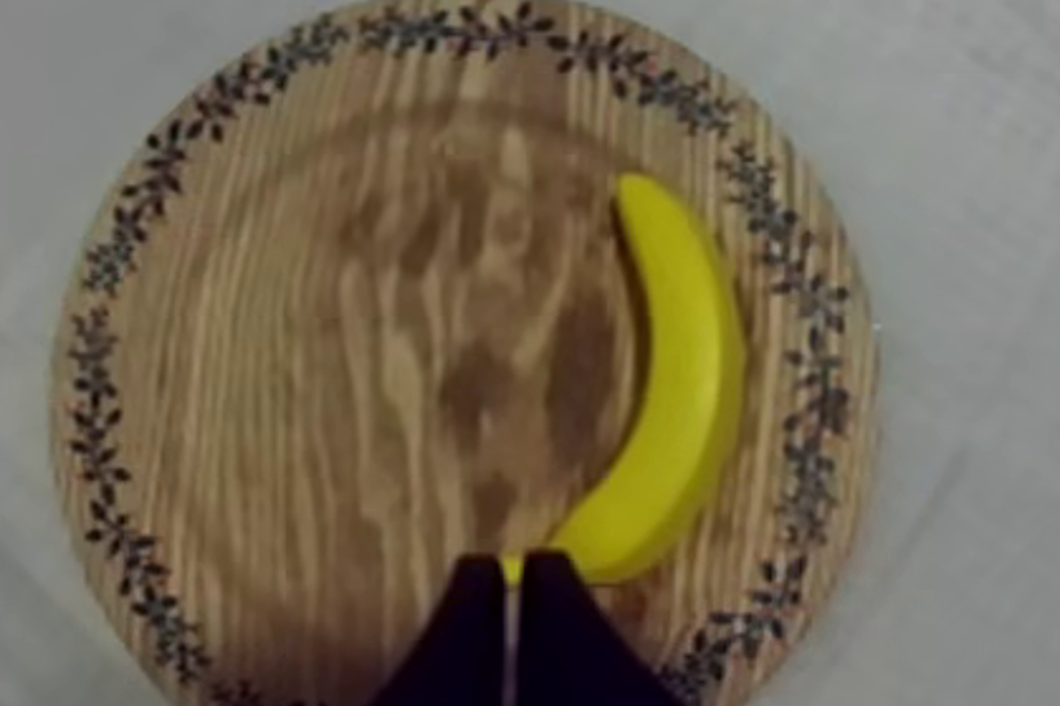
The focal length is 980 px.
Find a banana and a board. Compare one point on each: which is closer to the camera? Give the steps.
Banana: at (676, 378), depth ≈ 33.5 cm
Board: at (347, 365), depth ≈ 38.5 cm
Comparison: 33.5 < 38.5
Answer: banana
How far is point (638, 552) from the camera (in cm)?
33.3
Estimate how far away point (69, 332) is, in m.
0.407
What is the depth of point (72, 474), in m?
0.391
